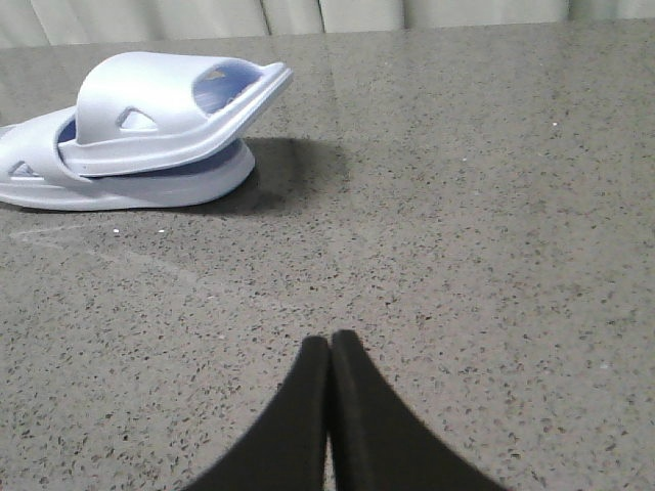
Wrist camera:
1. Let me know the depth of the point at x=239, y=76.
about 33.8 centimetres
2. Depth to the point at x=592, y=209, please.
about 29.3 centimetres
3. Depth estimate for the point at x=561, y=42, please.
about 47.0 centimetres
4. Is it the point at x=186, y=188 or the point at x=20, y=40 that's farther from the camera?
the point at x=20, y=40
